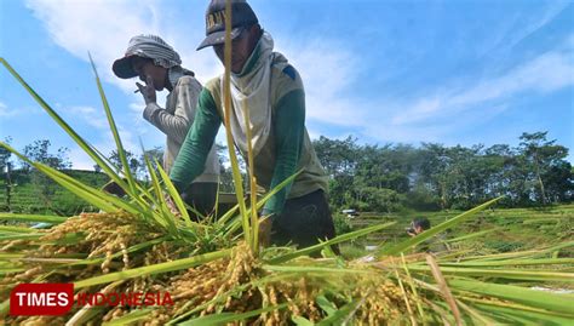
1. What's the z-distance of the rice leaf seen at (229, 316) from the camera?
2.7 ft.
